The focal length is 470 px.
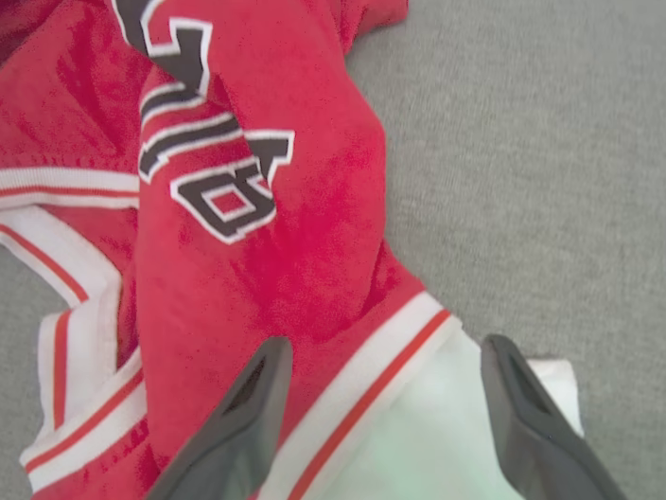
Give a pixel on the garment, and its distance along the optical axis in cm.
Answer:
[261, 241], 17.1 cm

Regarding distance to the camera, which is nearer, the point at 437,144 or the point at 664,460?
the point at 664,460

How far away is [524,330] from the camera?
0.567 ft

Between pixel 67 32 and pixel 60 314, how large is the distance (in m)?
0.11

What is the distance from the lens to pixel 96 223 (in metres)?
0.20

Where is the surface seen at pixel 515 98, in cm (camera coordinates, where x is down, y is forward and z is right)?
(-7.3, 22.9, 8.8)

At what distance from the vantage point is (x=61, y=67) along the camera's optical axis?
0.20 m

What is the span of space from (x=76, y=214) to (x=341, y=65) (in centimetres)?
12.2

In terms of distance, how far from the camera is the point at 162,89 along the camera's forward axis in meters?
0.19

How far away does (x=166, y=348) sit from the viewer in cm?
15.3

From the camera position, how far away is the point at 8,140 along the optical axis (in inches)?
7.96

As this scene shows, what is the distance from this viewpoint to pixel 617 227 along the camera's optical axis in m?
0.19

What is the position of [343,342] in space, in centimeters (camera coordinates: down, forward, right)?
(3.1, 15.5, 0.4)

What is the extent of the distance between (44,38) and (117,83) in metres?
0.03

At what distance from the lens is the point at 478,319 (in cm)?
17.6

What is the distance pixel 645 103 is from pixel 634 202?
0.206 feet

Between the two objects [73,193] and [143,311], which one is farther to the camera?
[73,193]

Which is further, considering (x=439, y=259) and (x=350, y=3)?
(x=350, y=3)
